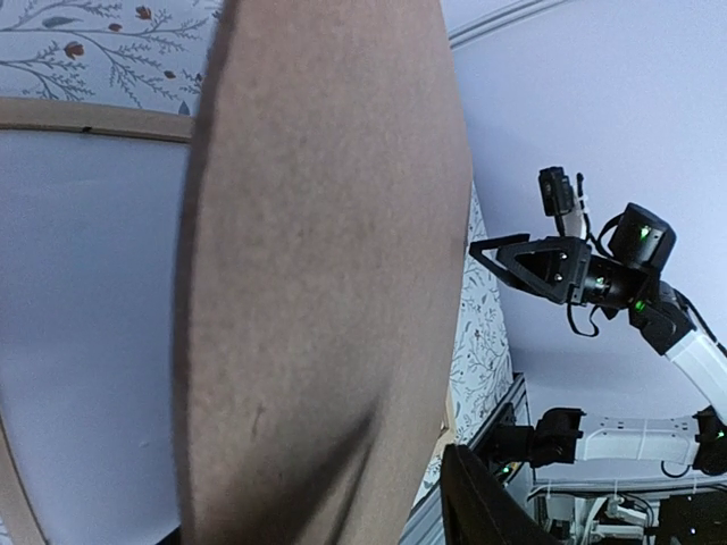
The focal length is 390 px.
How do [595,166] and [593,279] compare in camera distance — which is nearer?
[593,279]

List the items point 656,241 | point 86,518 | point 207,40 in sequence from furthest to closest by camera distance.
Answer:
point 656,241 → point 207,40 → point 86,518

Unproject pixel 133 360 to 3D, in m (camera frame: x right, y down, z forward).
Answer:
(-0.138, 0.057, 0.204)

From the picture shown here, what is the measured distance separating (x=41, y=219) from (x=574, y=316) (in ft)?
2.560

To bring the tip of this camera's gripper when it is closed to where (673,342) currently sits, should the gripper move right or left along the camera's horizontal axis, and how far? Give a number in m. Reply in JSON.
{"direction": "right", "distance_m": 0.366}

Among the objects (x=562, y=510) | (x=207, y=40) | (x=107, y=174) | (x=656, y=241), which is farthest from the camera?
(x=562, y=510)

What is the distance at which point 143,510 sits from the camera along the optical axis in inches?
7.13

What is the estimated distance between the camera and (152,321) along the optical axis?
8.61 inches

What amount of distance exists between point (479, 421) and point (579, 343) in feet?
0.926

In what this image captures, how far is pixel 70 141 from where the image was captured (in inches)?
7.37

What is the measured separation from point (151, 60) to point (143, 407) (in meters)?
0.248

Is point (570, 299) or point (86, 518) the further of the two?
point (570, 299)

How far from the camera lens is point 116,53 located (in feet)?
0.704

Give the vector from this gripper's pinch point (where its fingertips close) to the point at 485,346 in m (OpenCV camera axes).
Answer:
(0.209, 0.081, 0.522)

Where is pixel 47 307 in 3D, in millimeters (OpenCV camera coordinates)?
(-175, 22, 167)

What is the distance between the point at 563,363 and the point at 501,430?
0.744 feet

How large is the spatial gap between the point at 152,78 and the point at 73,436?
0.816 feet

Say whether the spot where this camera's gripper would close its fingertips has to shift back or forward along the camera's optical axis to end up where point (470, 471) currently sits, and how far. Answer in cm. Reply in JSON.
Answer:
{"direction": "back", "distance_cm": 1.7}

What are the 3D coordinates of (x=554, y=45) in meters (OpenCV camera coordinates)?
(0.387, -0.439, 0.617)

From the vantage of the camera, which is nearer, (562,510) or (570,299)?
(570,299)

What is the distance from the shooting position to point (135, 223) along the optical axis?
22.0 cm

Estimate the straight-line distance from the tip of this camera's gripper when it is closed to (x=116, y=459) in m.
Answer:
0.179

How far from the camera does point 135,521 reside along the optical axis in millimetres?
174

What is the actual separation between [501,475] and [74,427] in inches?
25.36

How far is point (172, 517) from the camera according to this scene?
193mm

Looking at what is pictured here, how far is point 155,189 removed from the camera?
0.234 m

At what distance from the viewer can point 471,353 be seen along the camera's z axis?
0.569m
